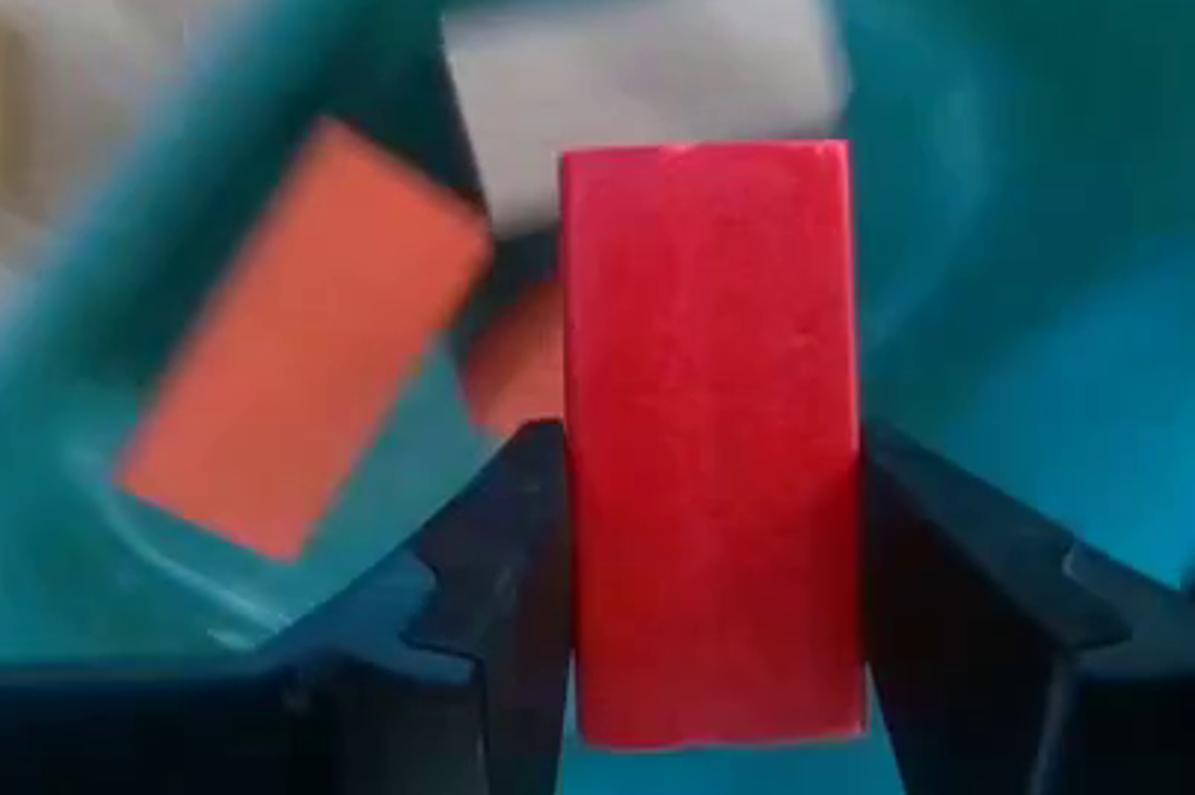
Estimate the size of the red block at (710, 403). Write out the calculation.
Physical size ~ 5.7 cm
Opposite edges: (701, 147), (724, 743)
Size in the image = sqrt((724 - 701)**2 + (743 - 147)**2) = 596 px
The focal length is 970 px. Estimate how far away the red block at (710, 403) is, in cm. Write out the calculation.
Depth = focal length * physical size / size in the image = 970 * 5.7 / 596 = 9.3 cm
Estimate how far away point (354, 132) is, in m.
0.169
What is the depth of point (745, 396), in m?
0.094
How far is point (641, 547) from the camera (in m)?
0.092
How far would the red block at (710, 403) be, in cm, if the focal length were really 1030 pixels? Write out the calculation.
Depth = focal length * physical size / size in the image = 1030 * 5.7 / 596 = 9.9 cm
